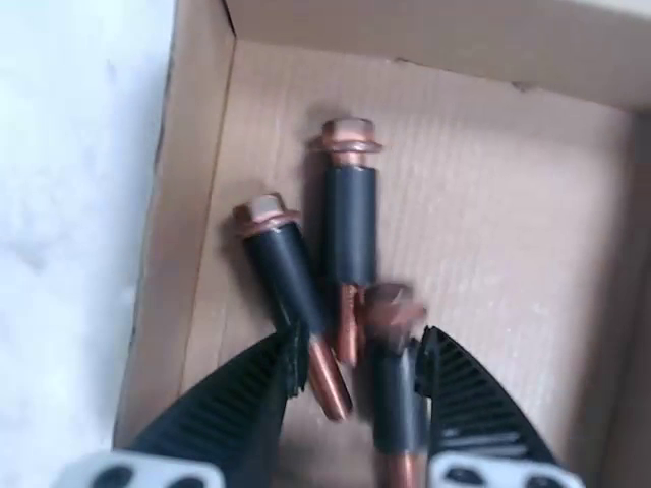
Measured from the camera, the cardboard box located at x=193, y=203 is 14.2 cm away.
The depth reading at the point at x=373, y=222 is 15.7 cm.
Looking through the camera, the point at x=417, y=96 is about 16.2 cm away.
